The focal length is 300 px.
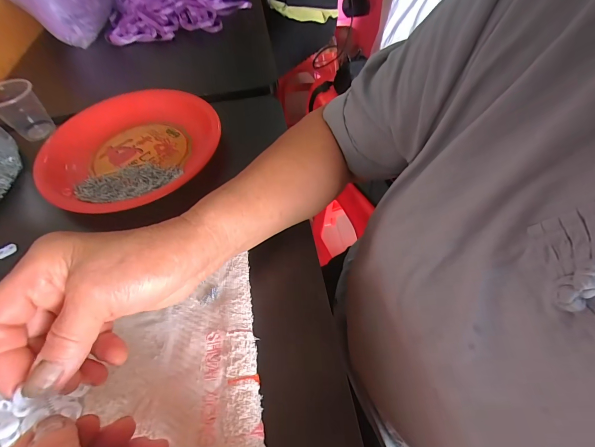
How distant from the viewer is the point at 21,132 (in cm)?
43.8

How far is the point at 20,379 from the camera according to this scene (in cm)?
16.9

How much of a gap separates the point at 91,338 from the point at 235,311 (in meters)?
0.113

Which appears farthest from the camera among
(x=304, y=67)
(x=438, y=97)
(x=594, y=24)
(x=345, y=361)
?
(x=304, y=67)

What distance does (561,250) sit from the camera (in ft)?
0.526

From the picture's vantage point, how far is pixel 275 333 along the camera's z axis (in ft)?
1.253

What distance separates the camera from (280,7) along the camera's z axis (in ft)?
3.205

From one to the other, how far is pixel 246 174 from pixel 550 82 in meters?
0.211

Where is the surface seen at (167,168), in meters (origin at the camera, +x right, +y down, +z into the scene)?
(-0.166, -0.070, 0.385)

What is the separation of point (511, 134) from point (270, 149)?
0.197 meters

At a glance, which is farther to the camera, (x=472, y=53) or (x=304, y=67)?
(x=304, y=67)

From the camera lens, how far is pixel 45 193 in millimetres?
348

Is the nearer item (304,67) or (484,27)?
(484,27)

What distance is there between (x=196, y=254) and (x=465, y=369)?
0.621 feet

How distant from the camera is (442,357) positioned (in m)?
0.205

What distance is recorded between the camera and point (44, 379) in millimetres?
165

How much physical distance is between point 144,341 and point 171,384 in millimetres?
46

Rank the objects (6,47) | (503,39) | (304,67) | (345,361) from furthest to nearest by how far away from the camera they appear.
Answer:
(304,67), (6,47), (345,361), (503,39)

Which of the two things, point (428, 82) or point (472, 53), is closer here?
point (472, 53)

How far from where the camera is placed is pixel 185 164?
0.384m

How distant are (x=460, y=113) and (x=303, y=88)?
1465mm

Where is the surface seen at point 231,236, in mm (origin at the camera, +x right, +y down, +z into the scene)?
(-52, 10, 235)

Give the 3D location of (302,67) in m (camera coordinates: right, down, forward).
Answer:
(0.018, -0.587, 1.139)
